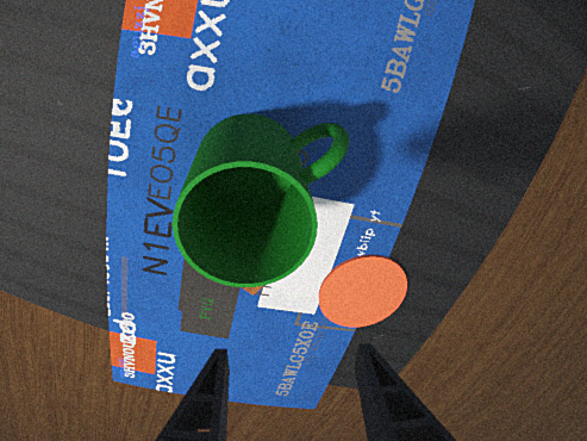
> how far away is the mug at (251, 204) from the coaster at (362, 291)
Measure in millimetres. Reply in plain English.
The mug at (251, 204) lies at a distance from the coaster at (362, 291) of about 143 mm.
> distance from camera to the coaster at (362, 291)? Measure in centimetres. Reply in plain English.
In camera coordinates, the coaster at (362, 291) has a depth of 38.0 cm.
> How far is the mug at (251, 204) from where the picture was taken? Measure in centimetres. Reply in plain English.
The camera is separated from the mug at (251, 204) by 32.3 cm.
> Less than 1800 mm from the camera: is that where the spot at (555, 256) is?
yes
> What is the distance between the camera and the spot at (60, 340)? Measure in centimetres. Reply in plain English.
From where the picture was taken, the spot at (60, 340) is about 123.6 cm away.
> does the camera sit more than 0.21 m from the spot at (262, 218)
yes
